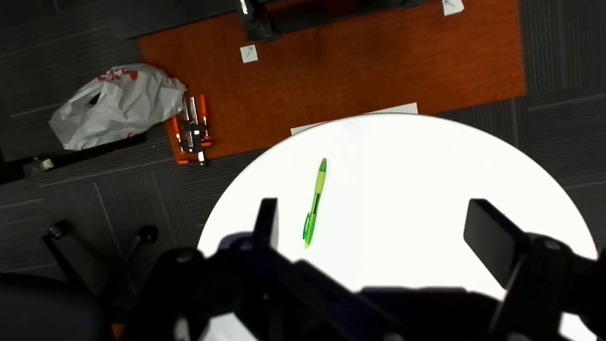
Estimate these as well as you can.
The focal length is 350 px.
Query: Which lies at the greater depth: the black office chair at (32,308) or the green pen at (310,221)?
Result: The black office chair
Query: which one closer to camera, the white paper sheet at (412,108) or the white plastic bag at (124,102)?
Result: The white plastic bag
